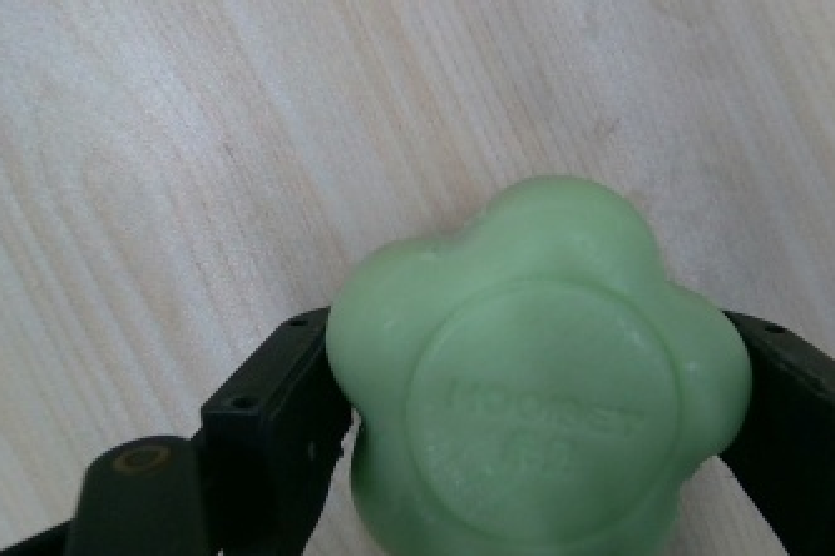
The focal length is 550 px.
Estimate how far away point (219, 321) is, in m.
0.107
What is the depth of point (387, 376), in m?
0.066
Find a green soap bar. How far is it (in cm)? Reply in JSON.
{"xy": [542, 371], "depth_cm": 6.2}
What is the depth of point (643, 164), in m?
0.108
